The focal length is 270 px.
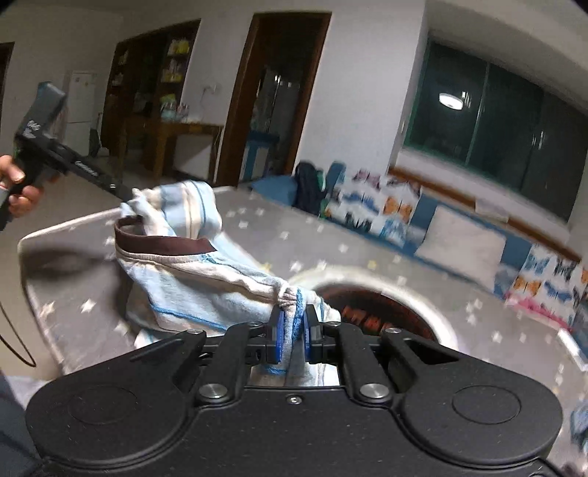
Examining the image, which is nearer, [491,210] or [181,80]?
[491,210]

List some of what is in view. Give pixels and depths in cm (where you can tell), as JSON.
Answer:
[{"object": "garment", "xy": [206, 294], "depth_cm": 17.9}, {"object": "dark brown collar band", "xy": [162, 244]}]

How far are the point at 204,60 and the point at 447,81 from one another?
2.568 m

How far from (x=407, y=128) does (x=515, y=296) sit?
1690 mm

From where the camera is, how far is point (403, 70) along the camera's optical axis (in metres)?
1.655

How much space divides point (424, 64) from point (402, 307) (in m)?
2.722

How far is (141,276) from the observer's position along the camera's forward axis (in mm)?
181

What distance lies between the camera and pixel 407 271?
599 mm

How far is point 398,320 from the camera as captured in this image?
1.365 feet

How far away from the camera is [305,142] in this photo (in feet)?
7.309

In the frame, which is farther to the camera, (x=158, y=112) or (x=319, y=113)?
(x=158, y=112)

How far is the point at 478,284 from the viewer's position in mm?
1445

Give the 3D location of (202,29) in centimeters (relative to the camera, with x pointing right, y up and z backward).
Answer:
(-110.6, 256.5, -225.3)

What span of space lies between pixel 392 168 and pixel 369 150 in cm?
25.0

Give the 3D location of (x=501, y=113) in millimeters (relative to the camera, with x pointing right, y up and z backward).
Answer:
(1976, 1338, -1864)

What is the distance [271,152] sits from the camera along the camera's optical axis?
3777 mm

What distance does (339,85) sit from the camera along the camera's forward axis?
1923 mm

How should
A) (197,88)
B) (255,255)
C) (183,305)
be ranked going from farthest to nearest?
(197,88) > (255,255) > (183,305)
